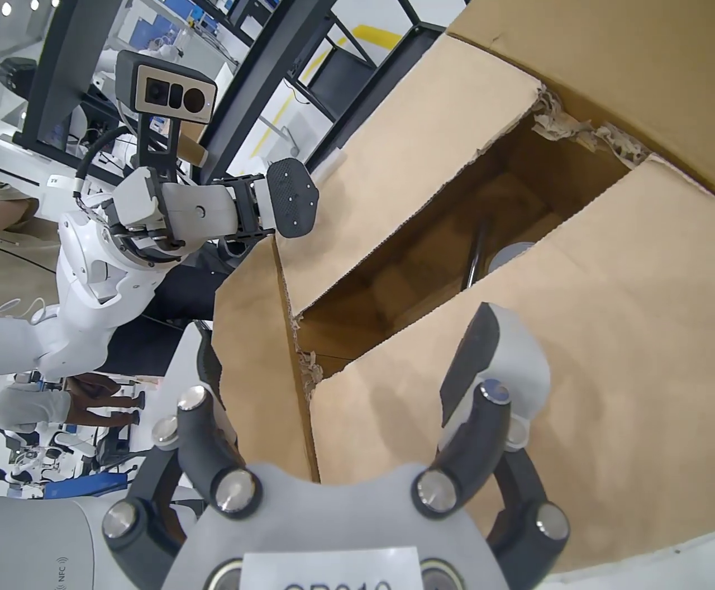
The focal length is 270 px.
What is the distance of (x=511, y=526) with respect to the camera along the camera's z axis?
6.4 cm

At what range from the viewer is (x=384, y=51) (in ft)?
4.142

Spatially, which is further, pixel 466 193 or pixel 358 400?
pixel 466 193

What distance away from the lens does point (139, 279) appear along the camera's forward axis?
0.283m

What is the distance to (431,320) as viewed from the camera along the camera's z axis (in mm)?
148

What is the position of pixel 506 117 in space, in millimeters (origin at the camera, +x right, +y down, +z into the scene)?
(87, -99, 143)

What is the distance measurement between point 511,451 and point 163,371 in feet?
2.722

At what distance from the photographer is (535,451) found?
0.349 ft

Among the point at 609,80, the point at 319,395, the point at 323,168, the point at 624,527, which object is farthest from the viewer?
the point at 323,168

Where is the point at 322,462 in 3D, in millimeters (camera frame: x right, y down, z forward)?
(-19, 111, 176)

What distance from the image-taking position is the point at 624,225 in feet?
0.338

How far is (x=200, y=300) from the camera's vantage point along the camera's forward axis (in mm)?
712

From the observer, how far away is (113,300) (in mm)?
297

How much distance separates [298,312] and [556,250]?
18.5 cm

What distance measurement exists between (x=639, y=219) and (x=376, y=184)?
0.154 m

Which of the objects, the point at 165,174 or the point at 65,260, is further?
the point at 65,260

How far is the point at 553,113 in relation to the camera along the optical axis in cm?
13.6

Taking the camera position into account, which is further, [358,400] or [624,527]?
[358,400]

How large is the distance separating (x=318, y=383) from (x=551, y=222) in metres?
0.261

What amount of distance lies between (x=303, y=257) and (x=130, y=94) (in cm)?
16.6

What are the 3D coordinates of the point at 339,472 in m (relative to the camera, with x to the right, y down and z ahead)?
(-0.007, 0.110, 0.165)

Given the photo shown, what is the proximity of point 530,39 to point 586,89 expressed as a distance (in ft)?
0.182

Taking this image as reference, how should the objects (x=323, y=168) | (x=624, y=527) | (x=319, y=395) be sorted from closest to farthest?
(x=624, y=527), (x=319, y=395), (x=323, y=168)
